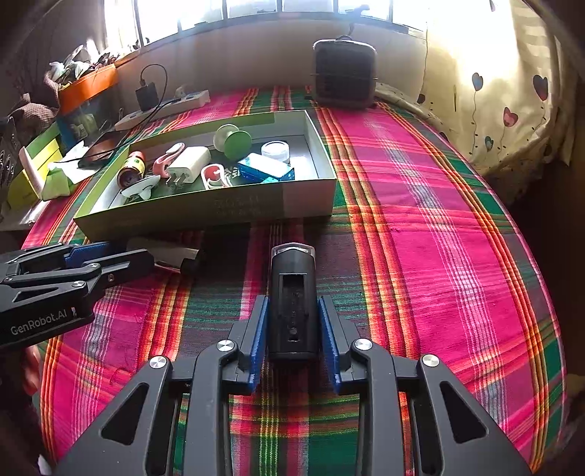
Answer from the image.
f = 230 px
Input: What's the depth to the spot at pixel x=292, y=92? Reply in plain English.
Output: It's roughly 42.4 cm from the lens.
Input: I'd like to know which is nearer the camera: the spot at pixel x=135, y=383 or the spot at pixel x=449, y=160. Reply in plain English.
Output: the spot at pixel x=135, y=383
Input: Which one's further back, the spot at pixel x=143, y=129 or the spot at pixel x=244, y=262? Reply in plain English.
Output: I'd go with the spot at pixel x=143, y=129.
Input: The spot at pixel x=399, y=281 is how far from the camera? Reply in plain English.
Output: Looks like 13.6 cm.
